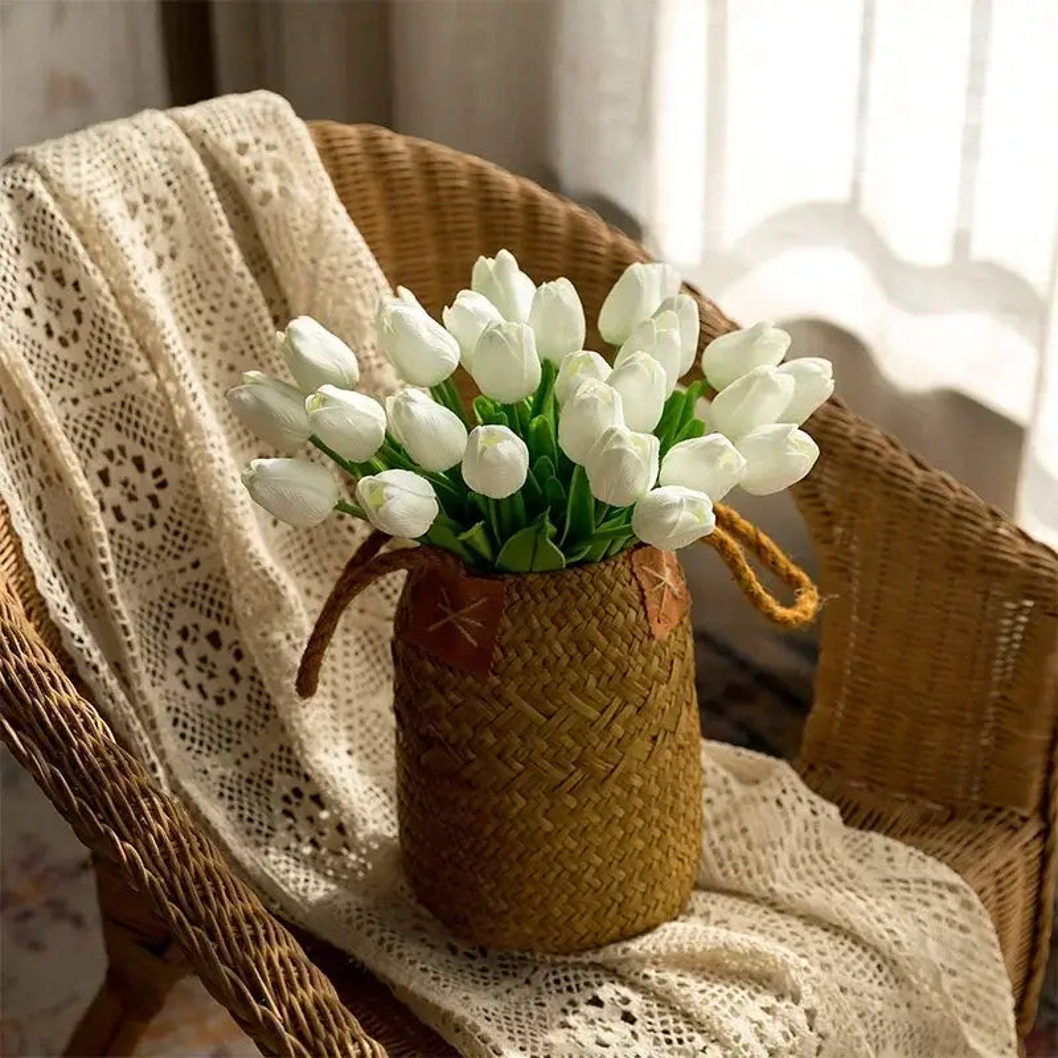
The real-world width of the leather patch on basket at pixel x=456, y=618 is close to 0.06 m.
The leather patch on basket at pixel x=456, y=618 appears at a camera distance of 1.28 m.
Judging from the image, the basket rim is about 0.14 m long.
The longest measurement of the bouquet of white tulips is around 0.31 m.
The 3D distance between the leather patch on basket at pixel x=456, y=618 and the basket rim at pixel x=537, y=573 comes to 0.05 m.
